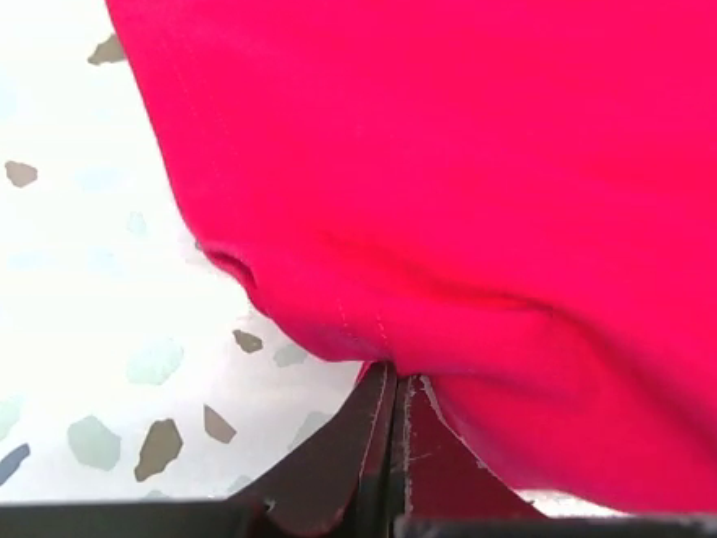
What depth would a depth sensor at the camera report for point [345, 413] (centimeters)? Just the number.
11.1

distance camera point [491, 377]
I need it in centimeters. Just the number.
18.2

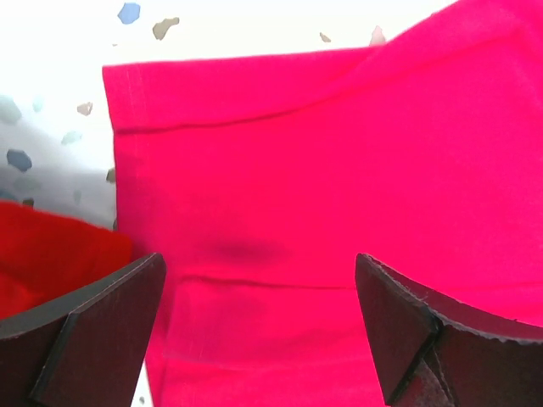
What depth would a depth sensor at the camera report for point [16, 127] (centimeters)? Just the number.
20.2

distance camera point [253, 197]
I need it in centimeters. Just the number.
21.8

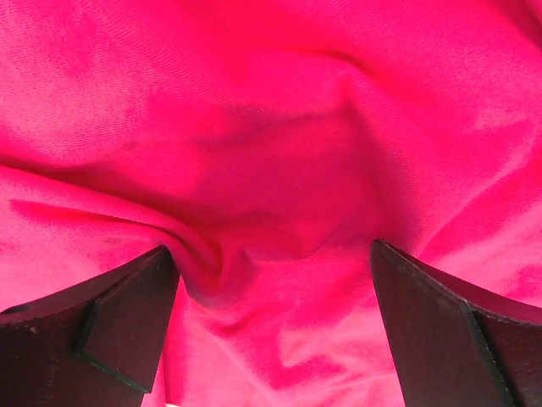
What depth would a depth sensor at the camera report for point [55, 105] (centimeters)? Just the number.
10.9

distance camera point [276, 103]
I need it in centimeters. Just the number.
11.2

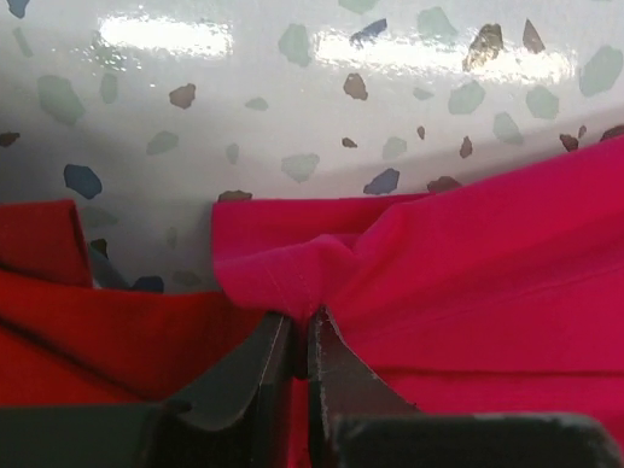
What depth would a depth sensor at the camera report for point [500, 182] (centimeters)? Just the number.
17.8

distance camera point [128, 183]
I need it in centimeters. Just the number.
18.9

